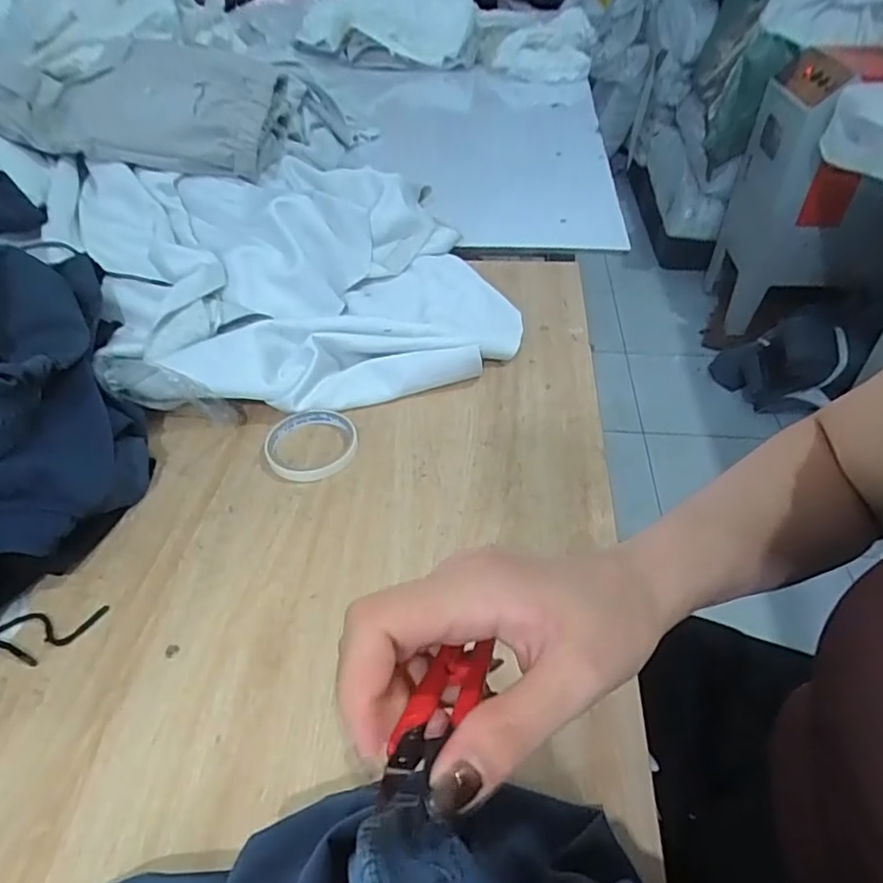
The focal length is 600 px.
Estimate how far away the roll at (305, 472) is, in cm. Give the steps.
Opposite edges: (263, 447), (357, 447)
Real size ≈ 9.2 cm
Apparent size = 357 - 263 = 94 px
Distance from the camera = focal length · real size / apparent size = 600 · 9.2 / 94 = 58.7 cm
